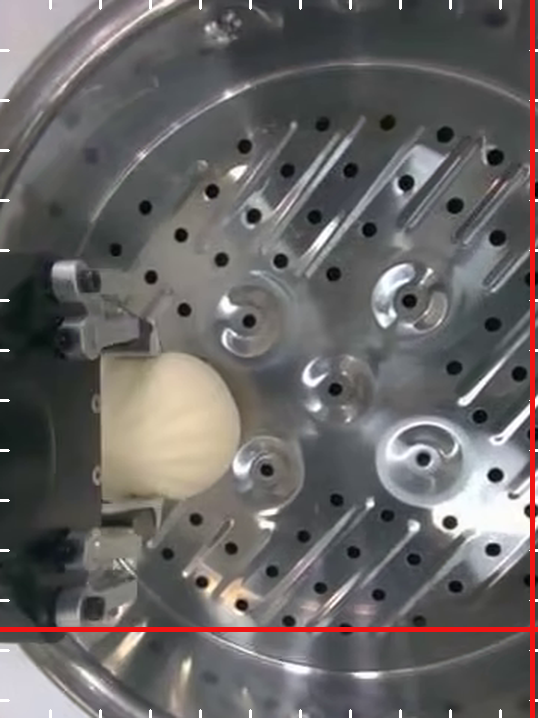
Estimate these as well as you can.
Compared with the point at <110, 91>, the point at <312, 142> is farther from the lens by 3.2 centimeters.
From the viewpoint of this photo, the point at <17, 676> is 42.1 centimeters away.
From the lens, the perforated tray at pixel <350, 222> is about 23.2 centimeters away.
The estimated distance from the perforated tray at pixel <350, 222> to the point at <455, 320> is 6.5 centimeters.
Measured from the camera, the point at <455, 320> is 22.3 centimeters away.
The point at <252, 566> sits 24.1 centimeters from the camera.
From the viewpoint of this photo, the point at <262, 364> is 24.0 centimeters away.
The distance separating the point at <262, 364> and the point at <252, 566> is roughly 10.2 centimeters.
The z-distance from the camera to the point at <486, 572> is 22.4 centimeters.
